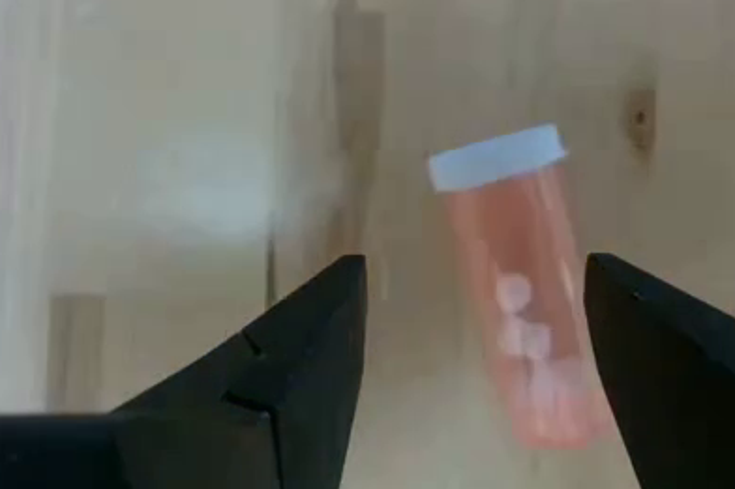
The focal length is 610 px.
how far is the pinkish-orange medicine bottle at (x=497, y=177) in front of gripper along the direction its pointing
2.9 cm

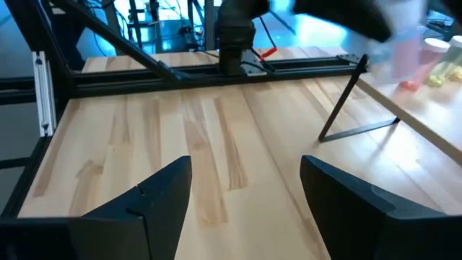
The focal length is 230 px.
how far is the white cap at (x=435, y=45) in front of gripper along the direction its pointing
23.4 cm

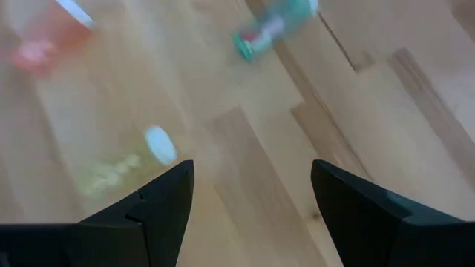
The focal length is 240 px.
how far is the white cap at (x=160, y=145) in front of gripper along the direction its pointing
5.1 cm

